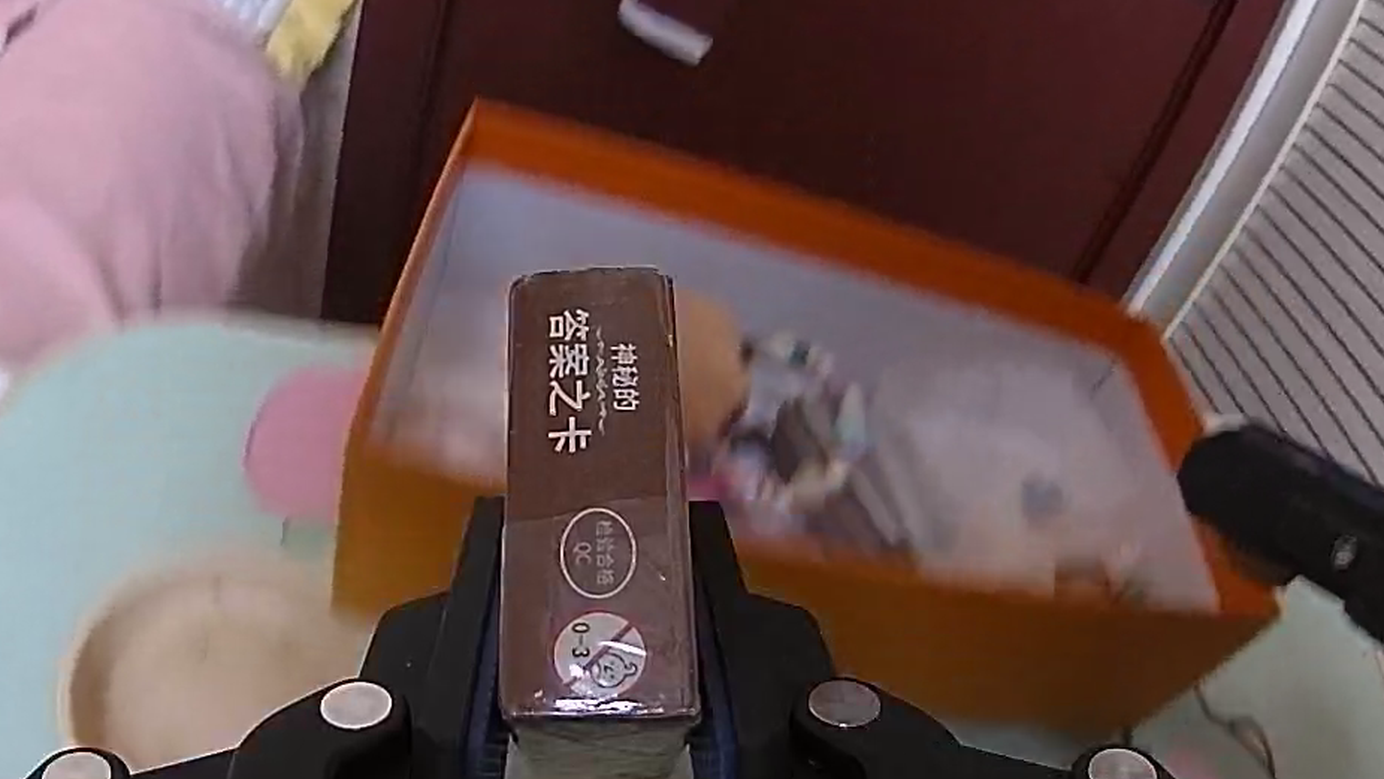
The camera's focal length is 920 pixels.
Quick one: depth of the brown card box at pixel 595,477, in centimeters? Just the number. 9.4
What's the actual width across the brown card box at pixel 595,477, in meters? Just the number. 0.019
